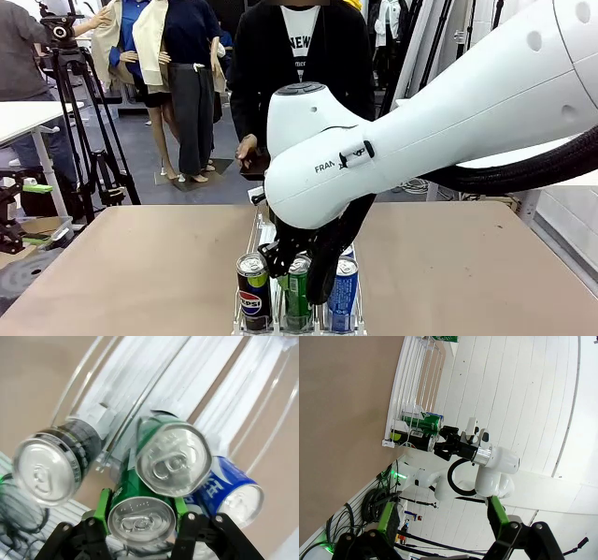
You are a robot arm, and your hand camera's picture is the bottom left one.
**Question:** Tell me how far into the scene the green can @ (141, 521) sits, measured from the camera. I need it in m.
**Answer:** 0.119 m

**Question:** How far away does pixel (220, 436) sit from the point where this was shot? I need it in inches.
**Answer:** 9.6 in

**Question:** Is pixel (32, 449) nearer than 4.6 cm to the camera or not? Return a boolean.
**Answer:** false

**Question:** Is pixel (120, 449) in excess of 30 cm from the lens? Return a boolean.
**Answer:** false

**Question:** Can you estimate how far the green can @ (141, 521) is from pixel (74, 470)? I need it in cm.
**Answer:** 6.0 cm

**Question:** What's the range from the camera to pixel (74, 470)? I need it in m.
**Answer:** 0.104 m

